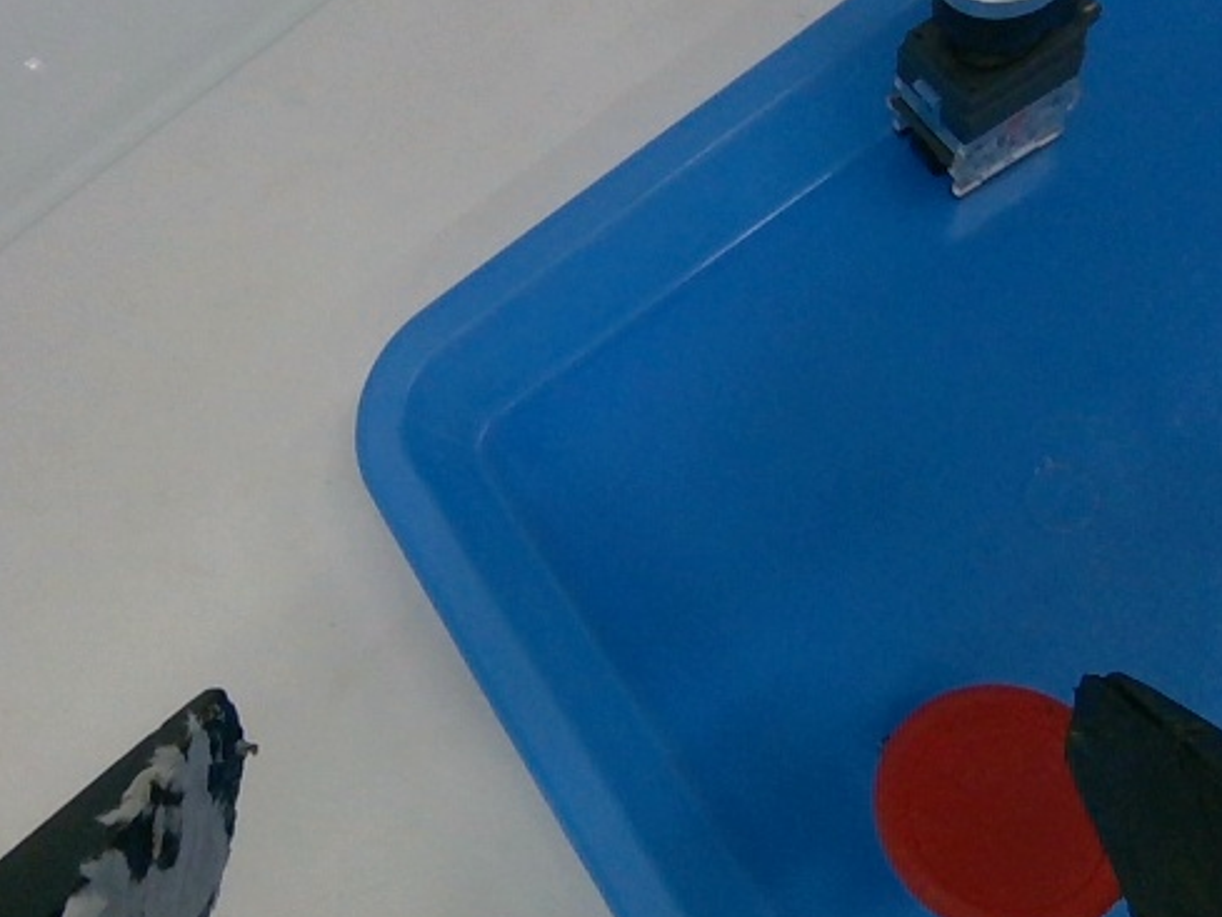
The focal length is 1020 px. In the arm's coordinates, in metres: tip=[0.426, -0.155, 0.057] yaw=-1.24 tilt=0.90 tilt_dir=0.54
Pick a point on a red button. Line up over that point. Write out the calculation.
Red button: at (988, 833)
Going straight down, the gripper lands at: (789, 791)
Offset right in the image ≈ 0.034 m
Offset up in the image ≈ -0.011 m
Image right, in the arm's axes = (cos(yaw), sin(yaw)) = (cos(-1.24), sin(-1.24)) = (0.325, -0.946)
Image up, in the arm's axes = (-sin(yaw), cos(yaw)) = (0.946, 0.325)
Move = offset right × image right + offset up × image up = 0.034 × (0.325, -0.946) + (-0.011) × (0.946, 0.325) = (0.001, -0.036) m
New position = tip + move = (0.426, -0.155) + (0.001, -0.036) = (0.427, -0.191) m
Distance to move = √(0.001² + (-0.036)²) = 0.036 m
Lined up before moving (within 0.02 m)? 0.036 ≥ 0.02, so no
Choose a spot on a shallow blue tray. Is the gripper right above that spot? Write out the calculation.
Shallow blue tray: at (798, 443)
Going straight down, the gripper lands at: (789, 791)
Offset right in the image ≈ 0.009 m
Offset up in the image ≈ 0.085 m
Image right, in the arm's axes = (cos(yaw), sin(yaw)) = (cos(-1.24), sin(-1.24)) = (0.325, -0.946)
Image up, in the arm's axes = (-sin(yaw), cos(yaw)) = (0.946, 0.325)
Move = offset right × image right + offset up × image up = 0.009 × (0.325, -0.946) + 0.085 × (0.946, 0.325) = (0.083, 0.019) m
New position = tip + move = (0.426, -0.155) + (0.083, 0.019) = (0.509, -0.136) m
Distance to move = √(0.083² + 0.019²) = 0.085 m
Lined up (within 0.02 m)? 0.085 ≥ 0.02, so no
